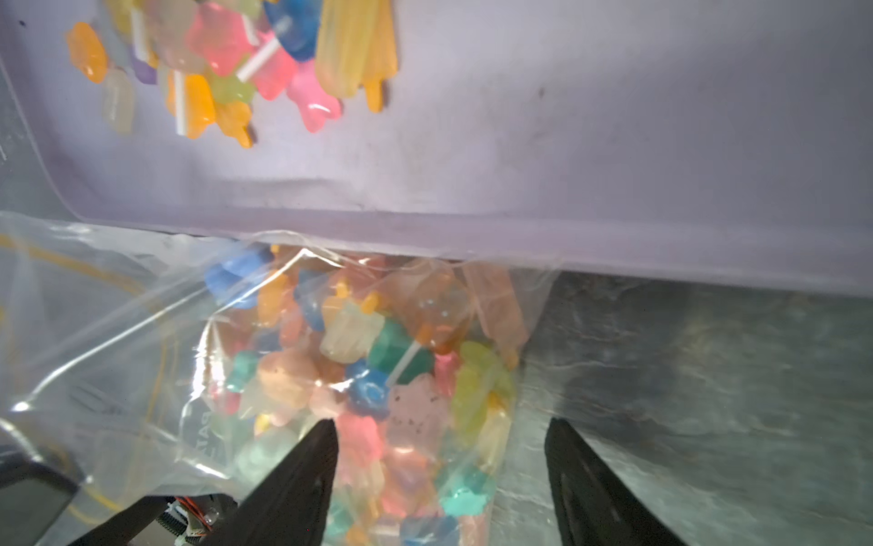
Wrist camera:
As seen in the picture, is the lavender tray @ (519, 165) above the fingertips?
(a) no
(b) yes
(b)
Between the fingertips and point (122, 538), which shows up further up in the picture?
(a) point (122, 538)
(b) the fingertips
(b)
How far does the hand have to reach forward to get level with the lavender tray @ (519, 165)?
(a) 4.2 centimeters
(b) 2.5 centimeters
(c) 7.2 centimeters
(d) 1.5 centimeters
(b)
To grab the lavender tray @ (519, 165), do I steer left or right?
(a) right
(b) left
(a)
